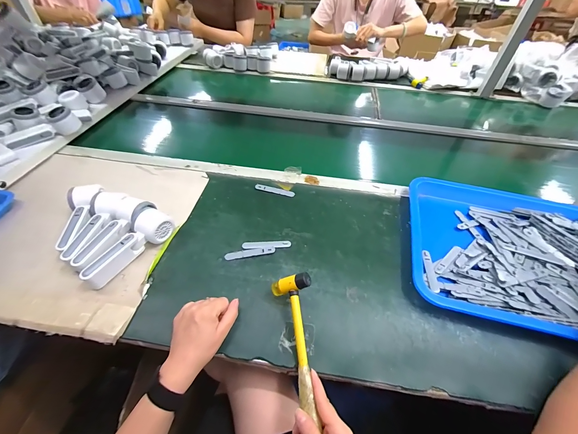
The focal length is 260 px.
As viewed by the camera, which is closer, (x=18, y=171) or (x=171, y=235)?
(x=171, y=235)

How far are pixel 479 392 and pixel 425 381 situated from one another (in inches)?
2.86

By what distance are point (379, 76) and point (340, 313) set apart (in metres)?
1.09

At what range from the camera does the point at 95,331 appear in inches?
15.98

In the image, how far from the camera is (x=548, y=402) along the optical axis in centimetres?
34.2

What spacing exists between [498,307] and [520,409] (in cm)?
14.0

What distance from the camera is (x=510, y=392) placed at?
0.36 meters

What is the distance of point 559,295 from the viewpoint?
17.29 inches

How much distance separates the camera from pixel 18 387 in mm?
631

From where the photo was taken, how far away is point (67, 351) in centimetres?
70.9

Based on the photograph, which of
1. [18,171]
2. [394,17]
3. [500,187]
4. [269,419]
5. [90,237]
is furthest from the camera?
[500,187]

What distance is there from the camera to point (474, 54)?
1.19 meters

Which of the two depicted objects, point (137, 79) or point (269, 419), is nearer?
point (269, 419)

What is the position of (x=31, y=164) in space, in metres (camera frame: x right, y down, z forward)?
(-0.631, -0.129, 0.646)

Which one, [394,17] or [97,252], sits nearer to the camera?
[97,252]

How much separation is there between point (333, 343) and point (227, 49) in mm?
1383

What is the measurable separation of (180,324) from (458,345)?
16.57 inches

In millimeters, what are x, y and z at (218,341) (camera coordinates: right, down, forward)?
(-101, 178, 378)

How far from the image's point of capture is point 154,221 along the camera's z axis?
1.654ft

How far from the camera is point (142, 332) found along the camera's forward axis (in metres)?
0.41

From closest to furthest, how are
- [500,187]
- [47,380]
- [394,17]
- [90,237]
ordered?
1. [90,237]
2. [47,380]
3. [394,17]
4. [500,187]

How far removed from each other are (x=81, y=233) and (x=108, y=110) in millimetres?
558

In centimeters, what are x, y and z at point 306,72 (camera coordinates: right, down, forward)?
(8.8, -73.7, 134.8)
